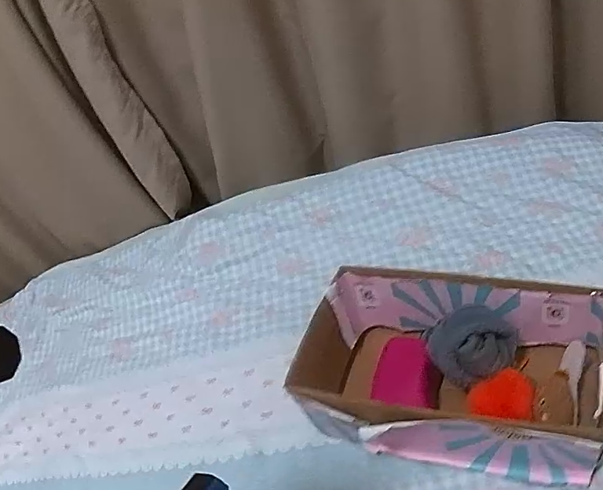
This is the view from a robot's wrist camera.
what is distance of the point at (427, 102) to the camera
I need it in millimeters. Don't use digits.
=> eight hundred seventy-six millimetres
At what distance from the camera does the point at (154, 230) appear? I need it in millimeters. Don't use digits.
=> nine hundred eighty-three millimetres
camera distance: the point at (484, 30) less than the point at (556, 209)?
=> no
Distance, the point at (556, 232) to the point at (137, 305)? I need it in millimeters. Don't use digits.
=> six hundred eighty millimetres
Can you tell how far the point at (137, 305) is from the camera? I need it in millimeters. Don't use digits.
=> eight hundred twelve millimetres
